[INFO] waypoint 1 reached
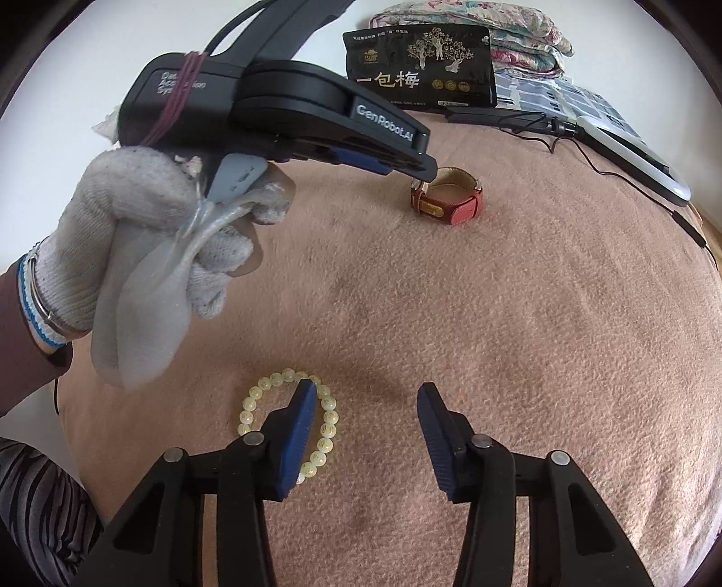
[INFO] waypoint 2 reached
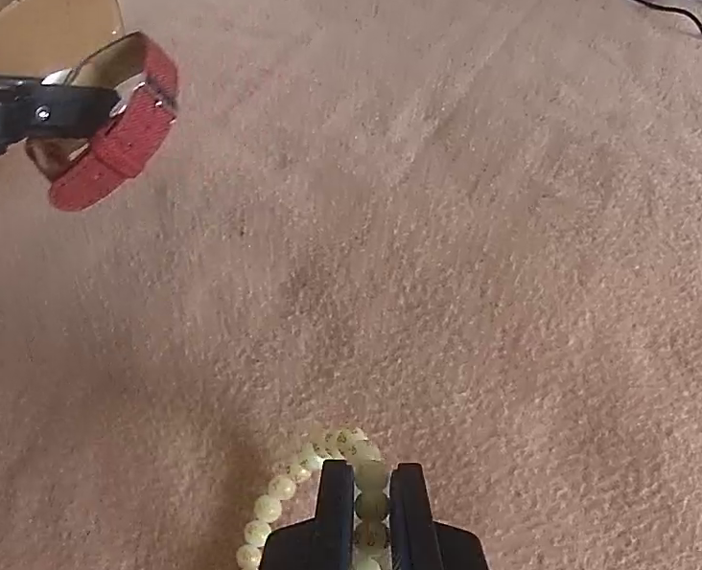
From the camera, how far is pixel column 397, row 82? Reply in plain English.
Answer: Approximately 28.0 cm.
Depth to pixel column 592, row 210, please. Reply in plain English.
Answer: About 22.1 cm.
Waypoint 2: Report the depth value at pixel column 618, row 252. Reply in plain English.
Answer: 20.7 cm, roughly.
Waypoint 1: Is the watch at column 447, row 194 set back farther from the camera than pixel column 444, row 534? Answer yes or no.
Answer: Yes.
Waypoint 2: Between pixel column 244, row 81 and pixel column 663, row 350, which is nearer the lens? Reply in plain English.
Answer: Pixel column 663, row 350, it seems.
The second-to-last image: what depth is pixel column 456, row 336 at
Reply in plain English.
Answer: I'd say 14.6 cm.
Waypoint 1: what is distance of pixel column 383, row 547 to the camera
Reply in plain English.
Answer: It's about 9.5 cm away.
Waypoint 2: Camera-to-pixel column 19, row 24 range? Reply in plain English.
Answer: It's about 27.1 cm away.
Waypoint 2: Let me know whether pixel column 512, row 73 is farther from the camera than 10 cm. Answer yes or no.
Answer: Yes.
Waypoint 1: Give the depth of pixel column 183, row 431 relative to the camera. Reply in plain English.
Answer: Roughly 14.0 cm from the viewpoint.
